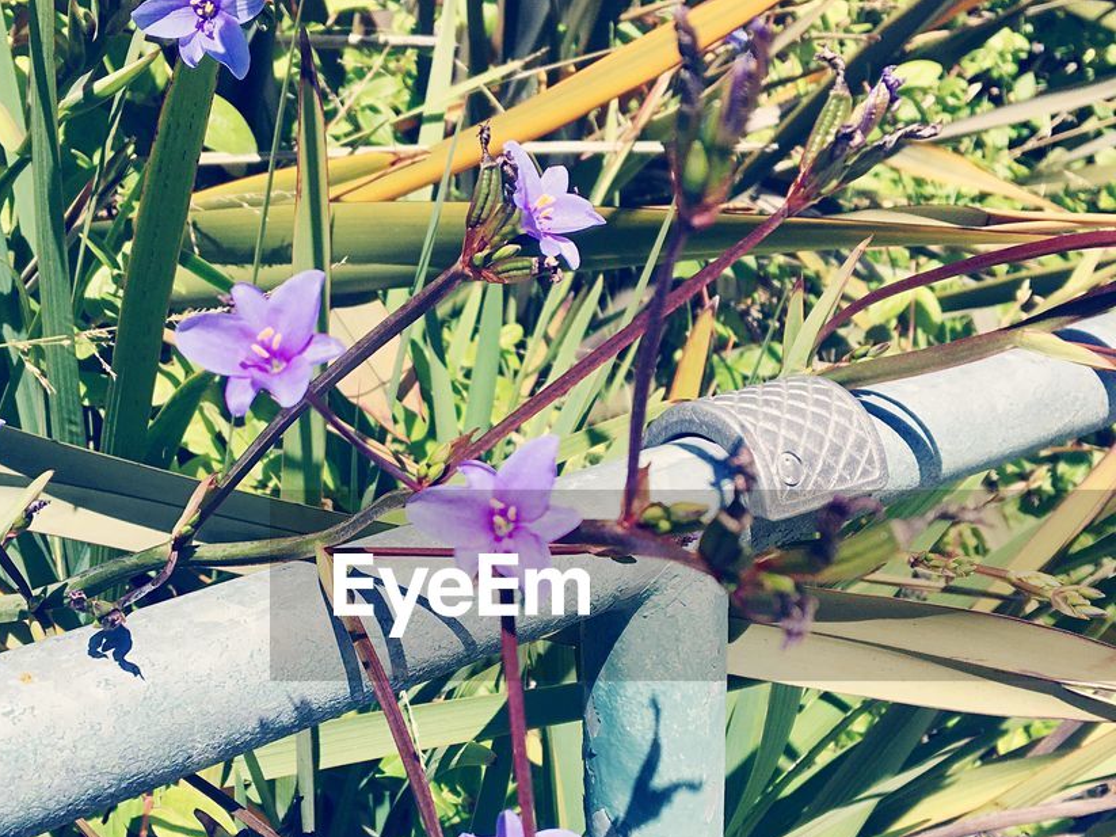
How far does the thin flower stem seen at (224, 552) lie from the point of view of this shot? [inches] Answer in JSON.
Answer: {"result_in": 20.3}
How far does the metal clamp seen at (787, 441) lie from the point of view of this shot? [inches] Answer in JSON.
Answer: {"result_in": 20.1}
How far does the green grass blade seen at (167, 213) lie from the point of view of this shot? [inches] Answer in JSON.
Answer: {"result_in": 24.8}
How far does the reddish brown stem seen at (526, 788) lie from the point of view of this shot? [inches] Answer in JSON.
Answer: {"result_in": 16.9}
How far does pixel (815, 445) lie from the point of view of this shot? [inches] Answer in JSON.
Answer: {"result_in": 20.2}
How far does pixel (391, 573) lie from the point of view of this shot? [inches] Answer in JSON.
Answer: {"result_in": 18.1}
